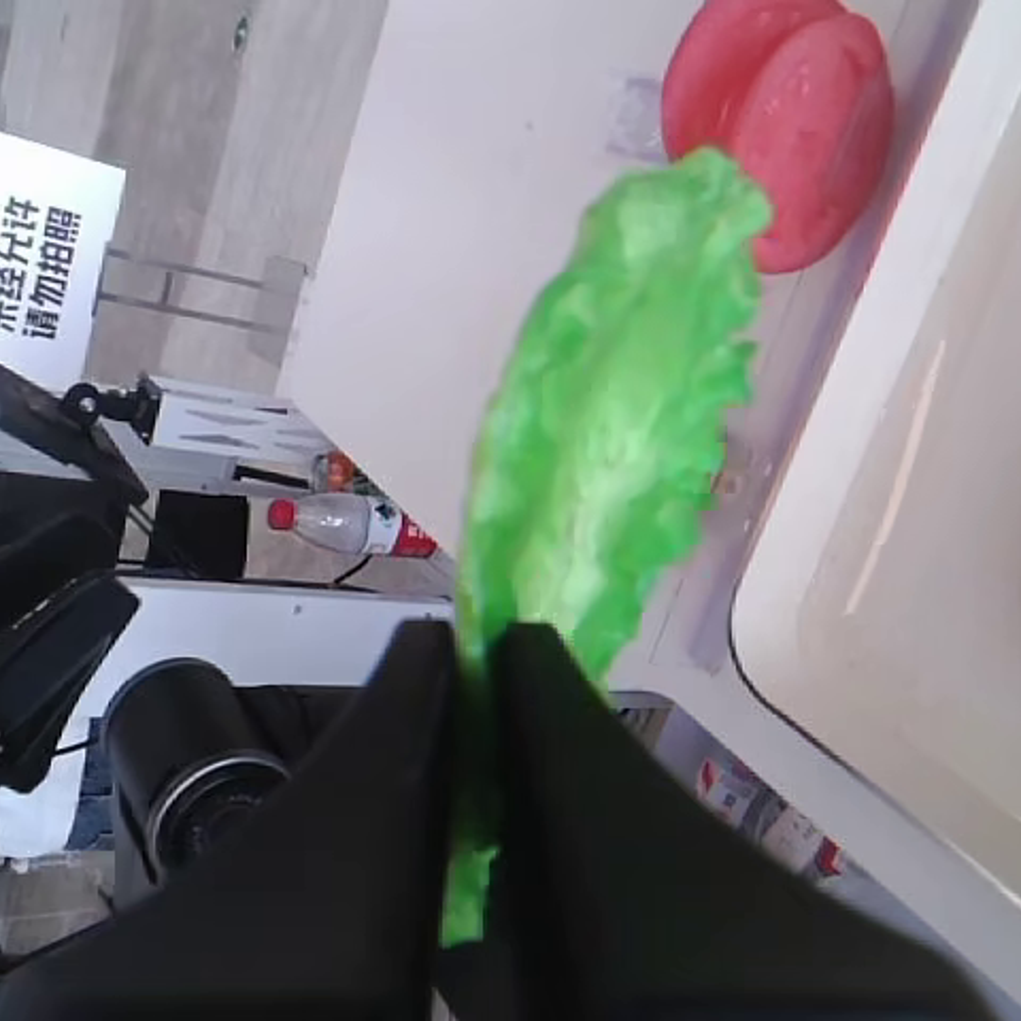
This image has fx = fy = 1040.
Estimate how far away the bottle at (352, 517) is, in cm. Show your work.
True size ≈ 7.5 cm
Edge pixels: (351, 554), (354, 494)
Size in pixels = sqrt((354 - 351)^2 + (554 - 494)^2) = 60 px
Distance = focal length * true size / size in pixels = 1040 * 7.5 / 60 = 130.0 cm
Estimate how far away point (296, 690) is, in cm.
49.4
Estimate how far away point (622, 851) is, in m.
0.072
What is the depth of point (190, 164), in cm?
372.8
